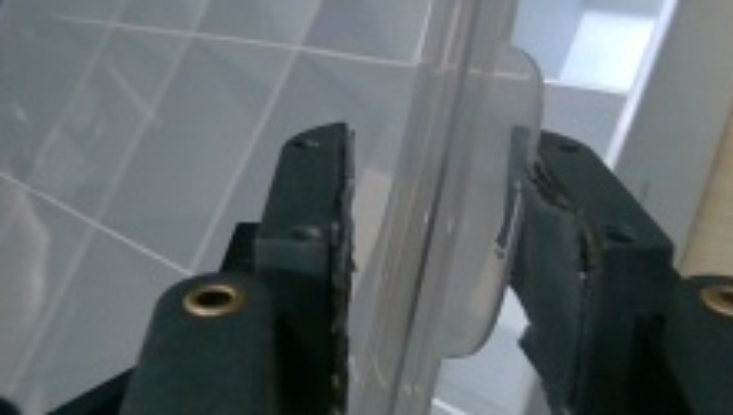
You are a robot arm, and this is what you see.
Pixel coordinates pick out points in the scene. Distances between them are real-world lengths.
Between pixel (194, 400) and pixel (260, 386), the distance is 0.005 m.
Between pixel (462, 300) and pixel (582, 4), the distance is 0.169 m.
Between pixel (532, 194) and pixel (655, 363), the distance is 0.027 m.
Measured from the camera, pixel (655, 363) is 0.070 m away.
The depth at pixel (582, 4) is 0.232 m.
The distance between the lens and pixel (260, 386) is 0.061 m.
